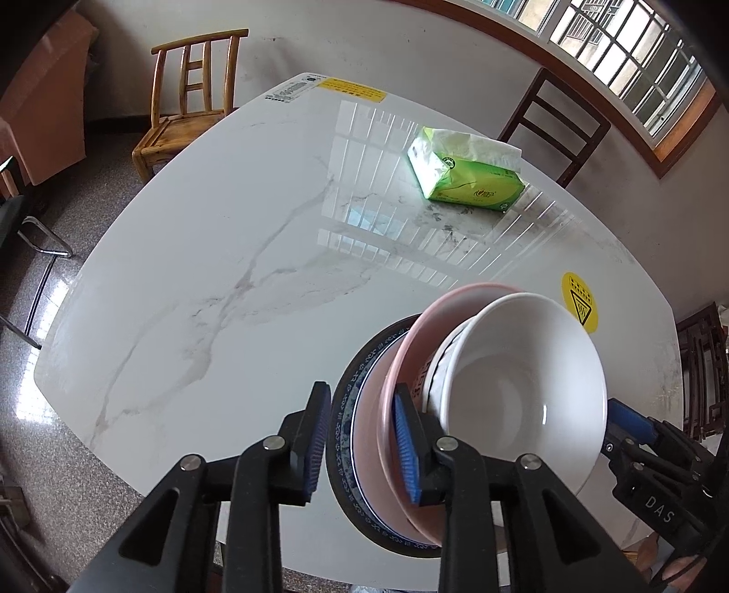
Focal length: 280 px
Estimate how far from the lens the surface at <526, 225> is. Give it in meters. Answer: around 0.350 m
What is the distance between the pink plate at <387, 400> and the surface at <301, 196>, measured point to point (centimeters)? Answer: around 24.3 cm
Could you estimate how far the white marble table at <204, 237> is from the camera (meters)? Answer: around 0.235 m
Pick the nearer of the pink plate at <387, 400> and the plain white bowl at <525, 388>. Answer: the pink plate
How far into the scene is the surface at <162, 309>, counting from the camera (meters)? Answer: around 0.201 m
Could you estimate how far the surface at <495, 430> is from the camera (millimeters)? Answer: around 149 mm
